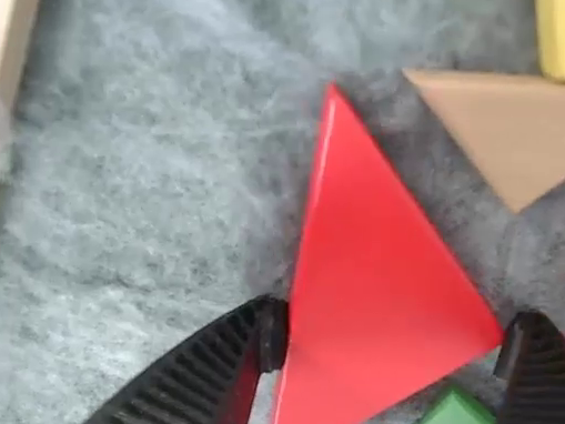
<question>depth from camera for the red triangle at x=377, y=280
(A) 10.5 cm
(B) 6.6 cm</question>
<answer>A</answer>
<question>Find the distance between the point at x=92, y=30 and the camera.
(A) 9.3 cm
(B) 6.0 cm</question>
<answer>A</answer>
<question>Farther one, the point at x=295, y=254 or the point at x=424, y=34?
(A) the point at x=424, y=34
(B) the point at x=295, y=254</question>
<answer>B</answer>
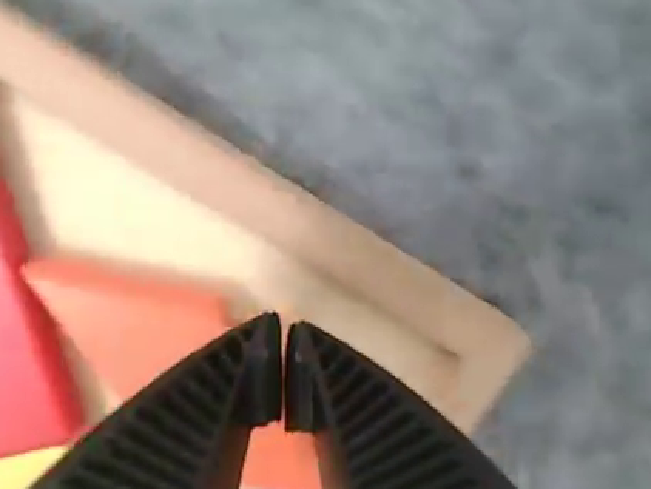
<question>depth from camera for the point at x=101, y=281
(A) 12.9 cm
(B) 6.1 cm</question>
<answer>A</answer>
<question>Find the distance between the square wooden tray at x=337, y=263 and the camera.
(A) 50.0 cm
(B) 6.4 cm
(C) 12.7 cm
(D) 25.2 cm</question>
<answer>C</answer>
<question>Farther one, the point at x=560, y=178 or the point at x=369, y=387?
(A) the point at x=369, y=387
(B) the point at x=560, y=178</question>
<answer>B</answer>
